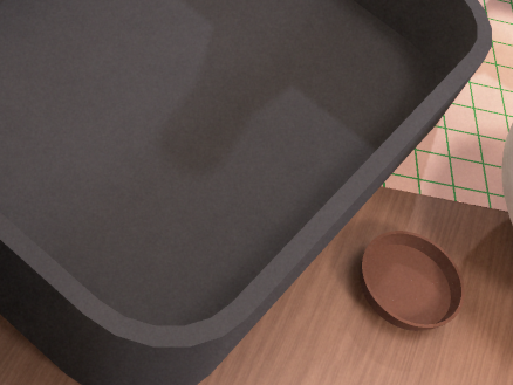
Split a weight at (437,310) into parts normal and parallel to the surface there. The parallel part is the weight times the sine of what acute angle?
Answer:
Around 1°
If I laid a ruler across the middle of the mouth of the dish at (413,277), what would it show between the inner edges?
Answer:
Around 5.2 cm
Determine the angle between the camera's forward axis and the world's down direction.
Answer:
Around 39°
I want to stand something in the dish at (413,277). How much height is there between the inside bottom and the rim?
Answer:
Around 0.8 cm
